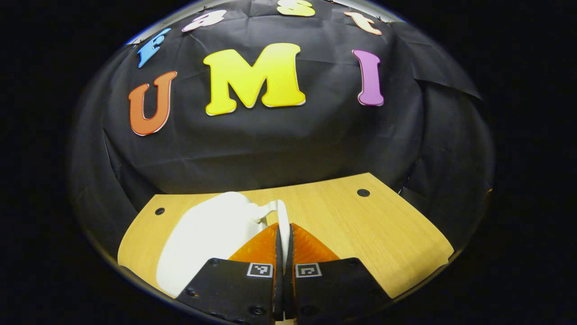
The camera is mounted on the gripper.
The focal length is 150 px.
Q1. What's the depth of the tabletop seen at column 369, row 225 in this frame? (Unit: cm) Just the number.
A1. 34.0

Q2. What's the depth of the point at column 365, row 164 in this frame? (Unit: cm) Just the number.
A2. 60.4

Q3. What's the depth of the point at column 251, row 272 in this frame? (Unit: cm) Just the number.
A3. 5.5

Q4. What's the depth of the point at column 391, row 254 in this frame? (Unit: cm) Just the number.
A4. 22.6

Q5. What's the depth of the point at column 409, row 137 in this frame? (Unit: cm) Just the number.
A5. 52.0

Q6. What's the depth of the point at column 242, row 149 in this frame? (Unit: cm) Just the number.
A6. 47.7

